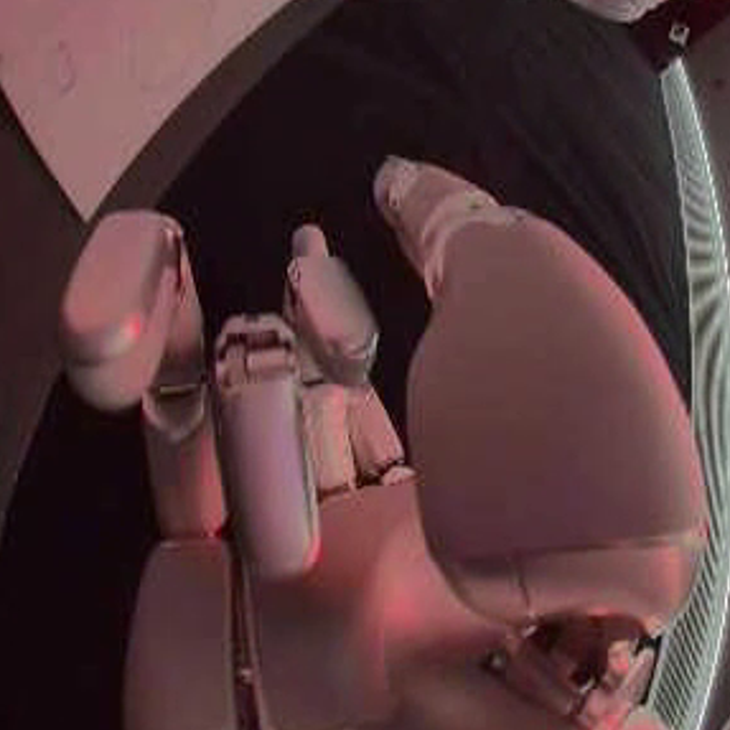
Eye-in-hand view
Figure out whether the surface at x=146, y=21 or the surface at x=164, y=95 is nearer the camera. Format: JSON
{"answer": "surface at x=146, y=21"}

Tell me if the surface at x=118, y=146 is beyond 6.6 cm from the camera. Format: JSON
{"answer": true}

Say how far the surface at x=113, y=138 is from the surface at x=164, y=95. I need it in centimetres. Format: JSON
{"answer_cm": 4.2}

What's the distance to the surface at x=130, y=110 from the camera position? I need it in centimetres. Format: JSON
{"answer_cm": 15.1}

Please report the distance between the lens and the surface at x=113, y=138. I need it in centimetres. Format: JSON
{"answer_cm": 15.1}

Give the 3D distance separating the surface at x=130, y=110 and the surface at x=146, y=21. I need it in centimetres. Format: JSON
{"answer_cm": 4.6}

